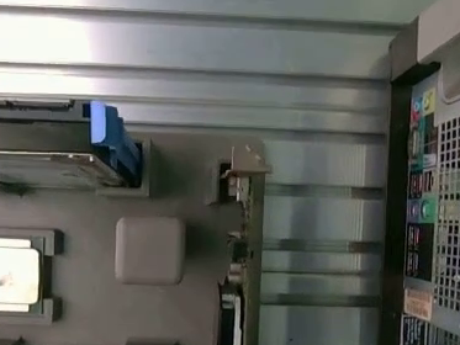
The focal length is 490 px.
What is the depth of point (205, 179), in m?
0.346
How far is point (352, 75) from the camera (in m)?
0.352
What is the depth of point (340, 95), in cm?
35.2
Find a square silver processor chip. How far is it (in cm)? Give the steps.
Location: (6, 271)
Edge pixels: (8, 247), (8, 311)
Size in the image = 311 - 247 = 64 px
Real size: about 4.4 cm
Distance = focal length * real size / size in the image = 490 * 4.4 / 64 = 33.7 cm
